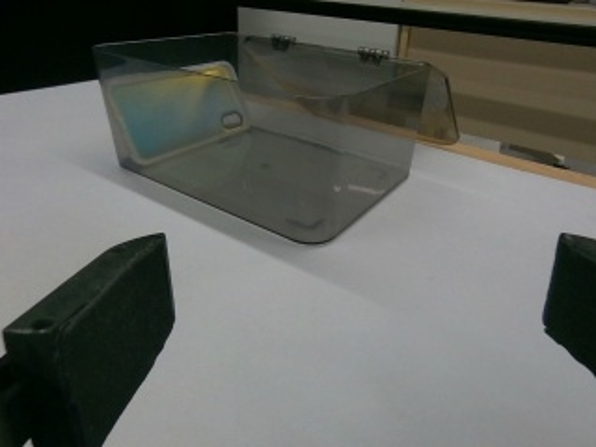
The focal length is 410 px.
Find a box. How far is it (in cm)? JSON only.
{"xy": [269, 123], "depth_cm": 24.0}
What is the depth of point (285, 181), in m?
0.253
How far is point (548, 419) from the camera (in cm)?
16.9
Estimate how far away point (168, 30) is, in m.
1.499
